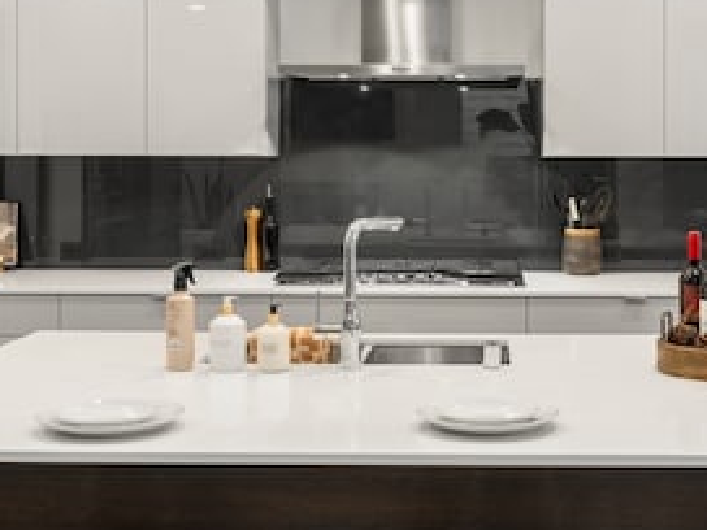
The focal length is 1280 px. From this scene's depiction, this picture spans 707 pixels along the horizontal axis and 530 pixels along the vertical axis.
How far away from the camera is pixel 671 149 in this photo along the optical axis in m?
4.75

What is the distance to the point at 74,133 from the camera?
16.3 ft

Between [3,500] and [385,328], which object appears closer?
[3,500]

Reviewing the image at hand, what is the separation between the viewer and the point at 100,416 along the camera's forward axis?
7.55 feet

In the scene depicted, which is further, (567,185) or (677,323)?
(567,185)

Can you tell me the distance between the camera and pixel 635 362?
302cm

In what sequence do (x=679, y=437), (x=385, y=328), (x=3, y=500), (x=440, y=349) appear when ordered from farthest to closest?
(x=385, y=328)
(x=440, y=349)
(x=3, y=500)
(x=679, y=437)

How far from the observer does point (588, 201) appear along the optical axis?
5.14m

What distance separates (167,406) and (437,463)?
562 millimetres

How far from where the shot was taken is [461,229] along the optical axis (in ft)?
17.2

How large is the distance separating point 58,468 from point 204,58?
102 inches

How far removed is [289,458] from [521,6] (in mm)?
3323

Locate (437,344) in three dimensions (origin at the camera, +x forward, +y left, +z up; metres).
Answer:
(3.19, -0.21, -0.20)

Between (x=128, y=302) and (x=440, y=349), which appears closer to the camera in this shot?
(x=440, y=349)

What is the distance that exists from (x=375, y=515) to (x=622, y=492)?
18.9 inches

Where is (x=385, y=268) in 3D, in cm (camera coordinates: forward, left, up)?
(517, -13, -2)

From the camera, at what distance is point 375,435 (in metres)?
2.27

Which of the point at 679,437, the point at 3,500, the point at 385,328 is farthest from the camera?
the point at 385,328

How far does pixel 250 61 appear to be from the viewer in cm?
487

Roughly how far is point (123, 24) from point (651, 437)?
10.7 ft

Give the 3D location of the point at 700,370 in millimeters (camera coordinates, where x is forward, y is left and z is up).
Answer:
(2752, -756, -230)

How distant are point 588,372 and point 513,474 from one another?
495mm

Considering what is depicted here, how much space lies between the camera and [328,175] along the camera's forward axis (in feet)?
17.4
